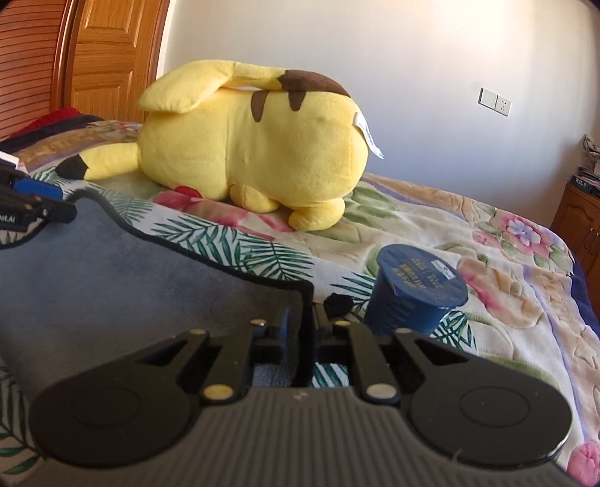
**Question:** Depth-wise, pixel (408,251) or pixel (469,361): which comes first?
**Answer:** pixel (469,361)

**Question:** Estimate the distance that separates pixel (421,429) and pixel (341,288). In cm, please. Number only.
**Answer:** 20.0

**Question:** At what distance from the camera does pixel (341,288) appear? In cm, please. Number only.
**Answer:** 24.1

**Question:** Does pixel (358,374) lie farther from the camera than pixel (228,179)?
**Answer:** nope

